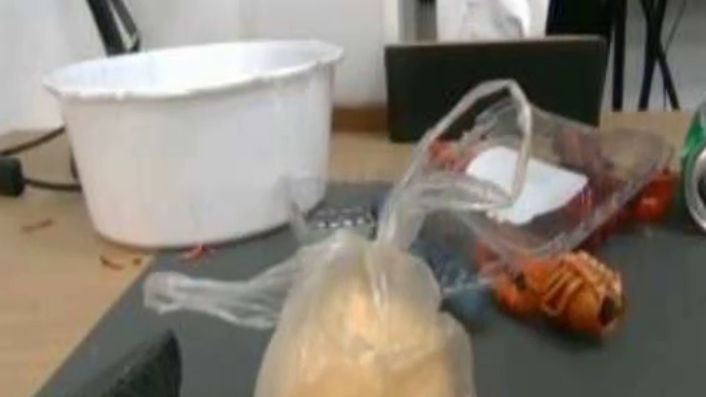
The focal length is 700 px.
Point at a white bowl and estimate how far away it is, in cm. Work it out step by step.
Pixel: (191, 136)
Opposite edges: (75, 159), (330, 129)
Apparent size = √((330 - 75)² + (159 - 129)²) = 257 px
Real size ≈ 18.5 cm
Distance = focal length × real size / apparent size = 700 × 18.5 / 257 = 50.4 cm
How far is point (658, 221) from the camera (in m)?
0.517
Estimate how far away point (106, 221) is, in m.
0.512
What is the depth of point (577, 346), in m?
0.368
